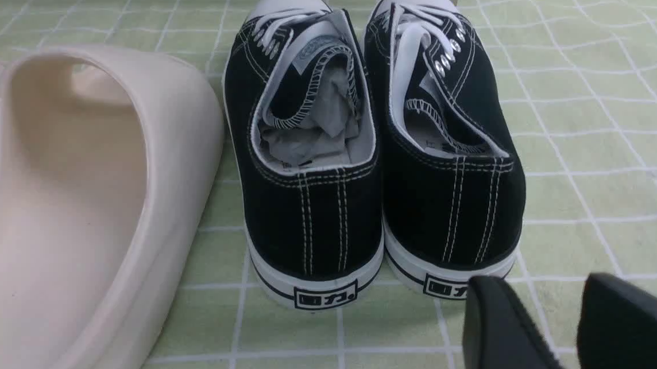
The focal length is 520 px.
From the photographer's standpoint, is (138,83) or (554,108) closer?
(138,83)

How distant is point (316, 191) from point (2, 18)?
44.2cm

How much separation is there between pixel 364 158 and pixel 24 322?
0.18 meters

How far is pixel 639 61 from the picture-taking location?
1.342ft

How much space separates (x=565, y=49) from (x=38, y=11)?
1.559 feet

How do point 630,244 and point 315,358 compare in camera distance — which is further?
point 630,244

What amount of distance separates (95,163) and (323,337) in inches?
7.12

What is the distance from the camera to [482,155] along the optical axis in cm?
20.6

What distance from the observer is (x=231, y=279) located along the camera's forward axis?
0.27m

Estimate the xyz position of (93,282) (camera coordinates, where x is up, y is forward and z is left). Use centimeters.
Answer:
(-5.0, 26.5, 11.9)

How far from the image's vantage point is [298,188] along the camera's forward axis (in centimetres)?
20.5

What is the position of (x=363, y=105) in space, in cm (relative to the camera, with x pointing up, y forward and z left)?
(3.5, 23.1, -1.6)

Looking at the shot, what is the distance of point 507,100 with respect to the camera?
37.7 centimetres

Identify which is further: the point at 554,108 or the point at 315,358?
the point at 554,108

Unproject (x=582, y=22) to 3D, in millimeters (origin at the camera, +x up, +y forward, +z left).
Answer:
(142, 457, -222)

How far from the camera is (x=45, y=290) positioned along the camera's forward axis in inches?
10.33

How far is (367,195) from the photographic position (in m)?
0.22

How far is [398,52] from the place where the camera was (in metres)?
0.25

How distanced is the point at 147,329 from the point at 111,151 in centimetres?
14.2

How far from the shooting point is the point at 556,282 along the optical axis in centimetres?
26.2

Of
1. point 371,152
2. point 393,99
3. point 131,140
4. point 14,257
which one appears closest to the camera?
point 371,152

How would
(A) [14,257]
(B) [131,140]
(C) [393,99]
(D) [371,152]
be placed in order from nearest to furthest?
(D) [371,152], (C) [393,99], (A) [14,257], (B) [131,140]

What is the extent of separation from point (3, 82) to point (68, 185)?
0.07m
